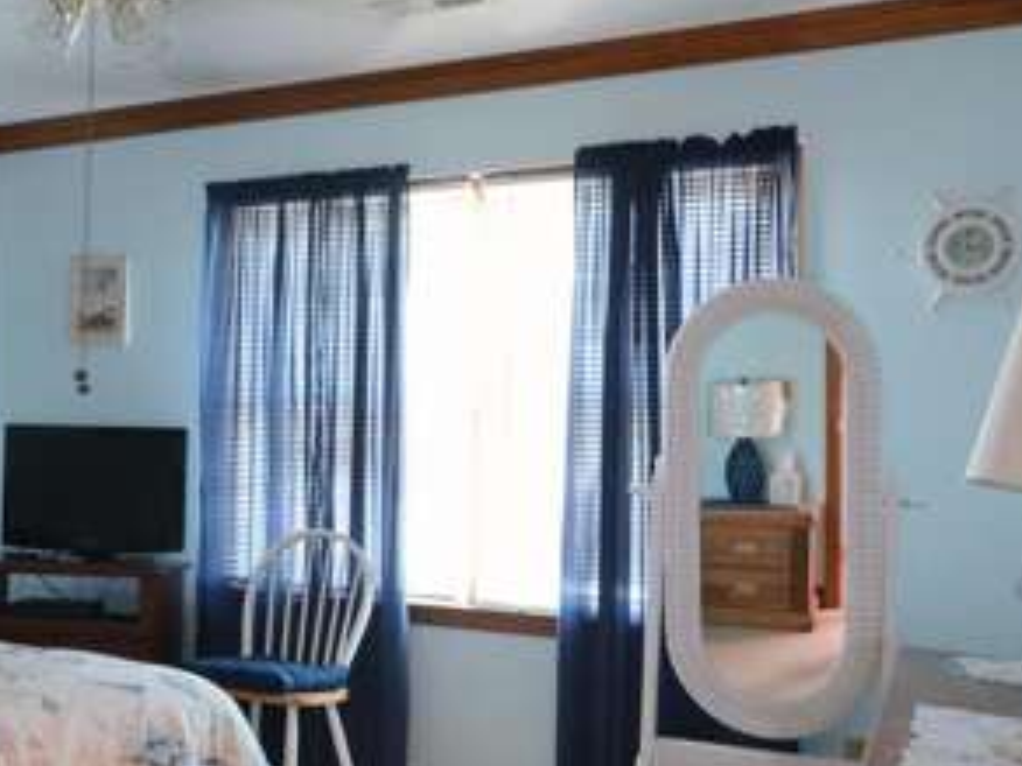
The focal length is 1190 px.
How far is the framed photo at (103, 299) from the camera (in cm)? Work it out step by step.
Edges: (100, 252), (99, 346)
Real size ≈ 36.7 cm
Apparent size = √((100 - 99)² + (346 - 252)²) = 94 px
Depth = focal length × real size / apparent size = 1190 × 36.7 / 94 = 464.6 cm
